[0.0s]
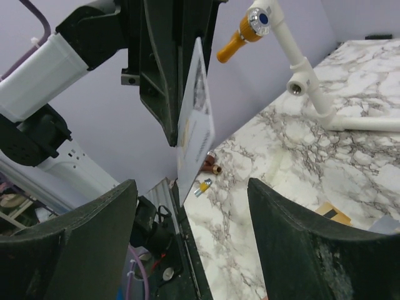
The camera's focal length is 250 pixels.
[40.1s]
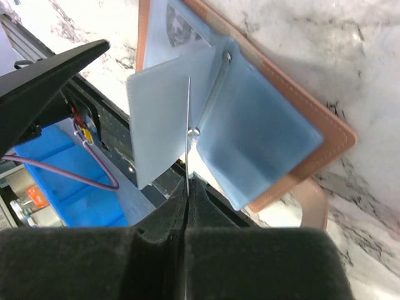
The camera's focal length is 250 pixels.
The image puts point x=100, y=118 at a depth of 36.8cm.
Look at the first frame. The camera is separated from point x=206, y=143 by 8.8cm.
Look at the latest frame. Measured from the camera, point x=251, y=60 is 12.8cm away.
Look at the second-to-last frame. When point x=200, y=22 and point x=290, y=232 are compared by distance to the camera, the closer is point x=290, y=232.
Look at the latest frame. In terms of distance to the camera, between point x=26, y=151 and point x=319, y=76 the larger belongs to point x=26, y=151.
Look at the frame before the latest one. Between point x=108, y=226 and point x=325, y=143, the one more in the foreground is point x=108, y=226.
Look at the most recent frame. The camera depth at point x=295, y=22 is 10.7cm.
